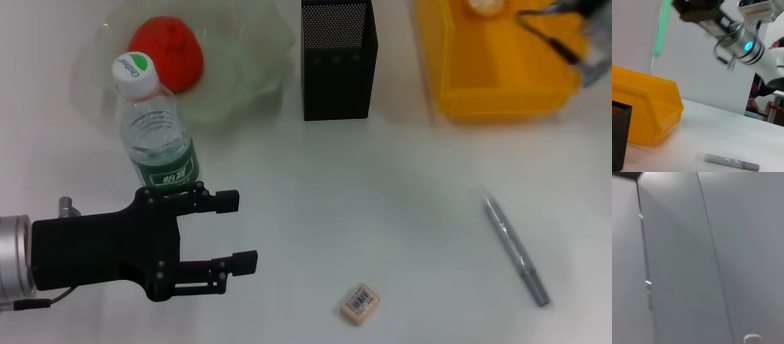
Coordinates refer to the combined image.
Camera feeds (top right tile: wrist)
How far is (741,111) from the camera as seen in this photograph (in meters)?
0.838

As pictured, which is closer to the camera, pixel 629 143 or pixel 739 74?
pixel 629 143

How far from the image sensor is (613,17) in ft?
1.953

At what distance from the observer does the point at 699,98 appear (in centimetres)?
86.5

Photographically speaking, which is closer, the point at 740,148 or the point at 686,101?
the point at 740,148

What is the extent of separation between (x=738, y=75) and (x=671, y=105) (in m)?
0.361

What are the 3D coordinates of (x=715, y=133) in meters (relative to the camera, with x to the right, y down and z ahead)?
(0.046, 0.129, 0.587)

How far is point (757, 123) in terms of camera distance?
2.432 feet

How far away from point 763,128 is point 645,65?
0.488 m

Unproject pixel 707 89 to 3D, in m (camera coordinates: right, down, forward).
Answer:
(0.036, 0.013, 0.854)

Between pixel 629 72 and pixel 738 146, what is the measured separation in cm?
33.5

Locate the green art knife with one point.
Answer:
[662, 27]

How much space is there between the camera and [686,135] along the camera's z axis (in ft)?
1.775

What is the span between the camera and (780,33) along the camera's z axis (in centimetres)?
260.2

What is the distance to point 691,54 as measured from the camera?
0.847 m

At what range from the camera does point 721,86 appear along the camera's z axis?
0.841 meters

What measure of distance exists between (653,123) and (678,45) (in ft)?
1.594

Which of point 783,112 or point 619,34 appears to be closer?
point 619,34
